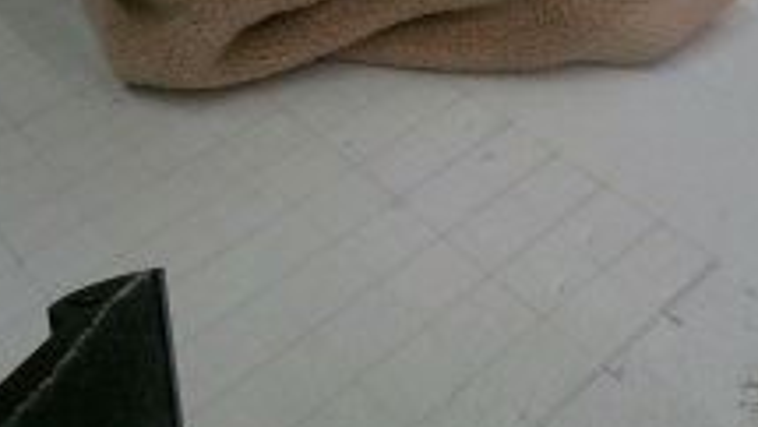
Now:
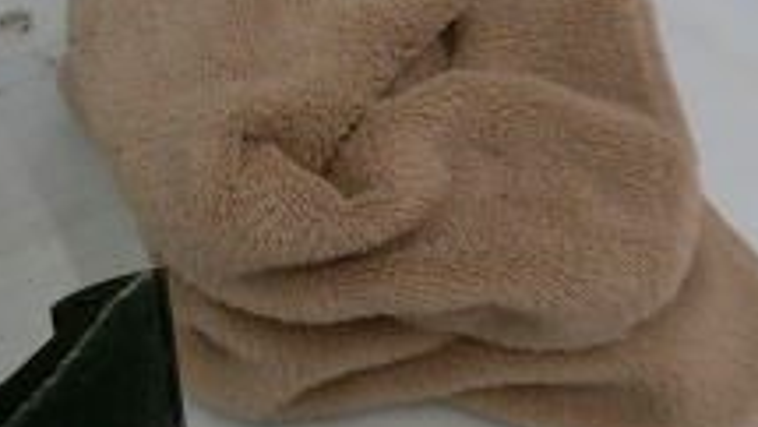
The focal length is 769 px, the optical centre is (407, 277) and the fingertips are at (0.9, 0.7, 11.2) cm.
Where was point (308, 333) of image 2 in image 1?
out of view
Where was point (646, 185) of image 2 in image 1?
out of view
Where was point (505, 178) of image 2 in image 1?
out of view
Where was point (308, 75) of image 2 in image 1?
out of view
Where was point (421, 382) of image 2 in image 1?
[340, 22]
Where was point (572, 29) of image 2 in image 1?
out of view
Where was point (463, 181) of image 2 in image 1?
out of view
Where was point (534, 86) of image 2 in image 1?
out of view
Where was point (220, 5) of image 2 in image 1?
out of view
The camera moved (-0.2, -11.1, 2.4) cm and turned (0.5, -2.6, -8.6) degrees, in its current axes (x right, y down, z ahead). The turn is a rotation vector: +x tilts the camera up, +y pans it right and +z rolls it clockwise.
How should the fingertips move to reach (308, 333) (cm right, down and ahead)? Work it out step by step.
Same point in image 1: out of view, so can't triangulate
Estimated depth ≈ 21.1 cm
Right of the camera = (x − centre x) × depth / focal length = (308 − 407) × 21.1 / 769 = -2.7 cm
Down from the camera = (y − centre y) × depth / focal length = (333 − 277) × 21.1 / 769 = 1.5 cm
From the fingertips = (right, down, depth) − fingertips = (-2.7, 1.5, 21.1) − (0.9, 0.7, 11.2) = (-3.6, 0.8, 9.9) cm
If I closed now, would that point be between the fingertips? no
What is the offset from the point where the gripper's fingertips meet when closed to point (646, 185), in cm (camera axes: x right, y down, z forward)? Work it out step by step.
Same point in image 1: out of view, so can't triangulate
Estimated depth ≈ 19.8 cm
Right of the camera = (x − centre x) × depth / focal length = (646 − 407) × 19.8 / 769 = 6.2 cm
Down from the camera = (y − centre y) × depth / focal length = (185 − 277) × 19.8 / 769 = -2.4 cm
From the fingertips = (right, down, depth) − fingertips = (6.2, -2.4, 19.8) − (0.9, 0.7, 11.2) = (5.3, -3.1, 8.6) cm
If I closed now, would that point be between the fingertips? no
